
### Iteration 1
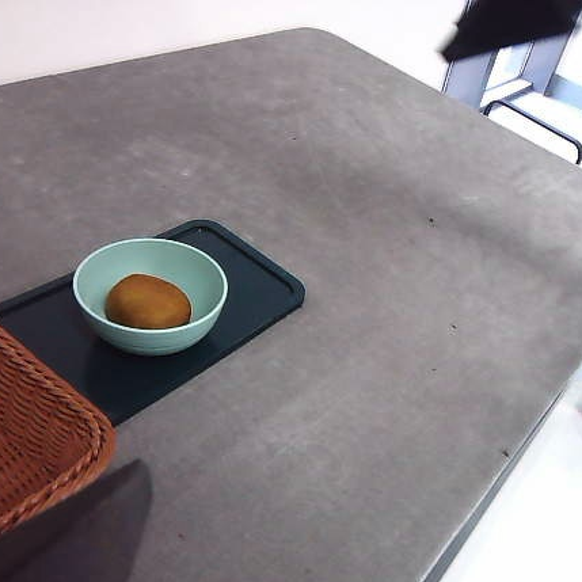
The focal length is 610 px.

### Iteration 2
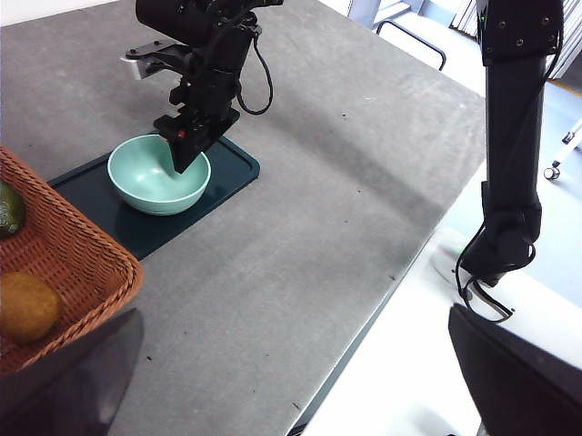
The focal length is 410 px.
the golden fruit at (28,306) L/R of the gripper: Left.
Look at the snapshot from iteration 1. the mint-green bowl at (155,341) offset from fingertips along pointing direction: 355 millimetres.
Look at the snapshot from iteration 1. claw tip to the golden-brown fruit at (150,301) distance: 443 millimetres.
